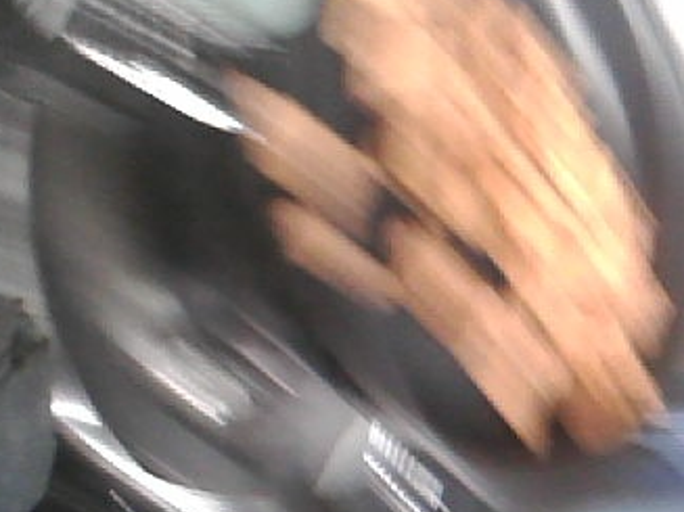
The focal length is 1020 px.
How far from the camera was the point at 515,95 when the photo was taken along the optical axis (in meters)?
0.274

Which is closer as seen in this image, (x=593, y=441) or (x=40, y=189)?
(x=40, y=189)

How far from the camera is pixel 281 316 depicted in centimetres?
26.2

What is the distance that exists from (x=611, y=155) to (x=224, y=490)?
0.145m

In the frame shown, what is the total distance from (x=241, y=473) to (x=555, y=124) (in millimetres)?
125

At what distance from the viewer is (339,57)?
0.914 feet

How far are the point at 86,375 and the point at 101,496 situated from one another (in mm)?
28

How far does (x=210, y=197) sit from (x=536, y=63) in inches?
3.89

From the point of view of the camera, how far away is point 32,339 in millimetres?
99

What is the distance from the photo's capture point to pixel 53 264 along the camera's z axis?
0.237 m

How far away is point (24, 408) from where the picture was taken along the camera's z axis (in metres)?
0.100

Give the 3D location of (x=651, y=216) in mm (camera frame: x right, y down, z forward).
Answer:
(94, -12, 305)

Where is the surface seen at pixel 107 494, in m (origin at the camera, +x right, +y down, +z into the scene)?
(-0.053, 0.054, 0.247)

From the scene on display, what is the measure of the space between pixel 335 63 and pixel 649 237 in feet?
0.357

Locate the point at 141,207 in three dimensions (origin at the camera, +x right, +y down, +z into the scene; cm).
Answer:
(-4.7, -1.2, 24.7)

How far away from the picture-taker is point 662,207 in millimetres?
304

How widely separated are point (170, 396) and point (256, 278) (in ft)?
0.115

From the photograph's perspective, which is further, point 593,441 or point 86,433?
point 593,441

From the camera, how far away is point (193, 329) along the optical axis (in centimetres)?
25.3

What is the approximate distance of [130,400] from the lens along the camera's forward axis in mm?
243
